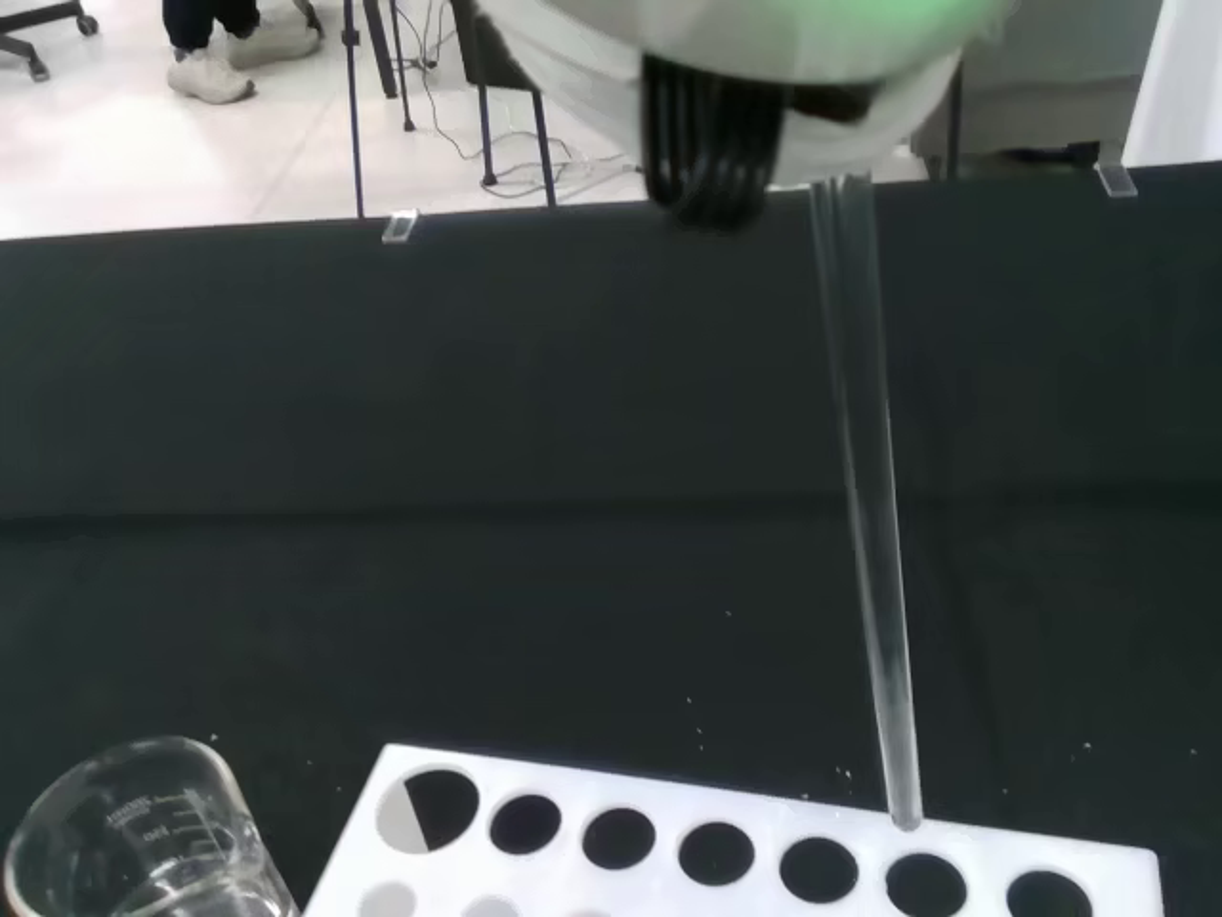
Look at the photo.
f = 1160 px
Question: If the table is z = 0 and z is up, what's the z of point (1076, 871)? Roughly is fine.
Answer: 9 centimetres

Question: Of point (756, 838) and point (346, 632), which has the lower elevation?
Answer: point (346, 632)

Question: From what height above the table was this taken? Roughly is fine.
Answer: 39 centimetres

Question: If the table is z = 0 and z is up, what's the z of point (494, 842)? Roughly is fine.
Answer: 9 centimetres

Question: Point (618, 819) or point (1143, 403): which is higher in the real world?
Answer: point (618, 819)

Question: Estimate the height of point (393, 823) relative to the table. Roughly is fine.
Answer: 8 centimetres

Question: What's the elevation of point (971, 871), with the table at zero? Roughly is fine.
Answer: 9 centimetres

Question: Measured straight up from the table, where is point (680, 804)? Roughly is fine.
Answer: 9 centimetres

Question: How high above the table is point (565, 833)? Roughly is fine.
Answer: 9 centimetres

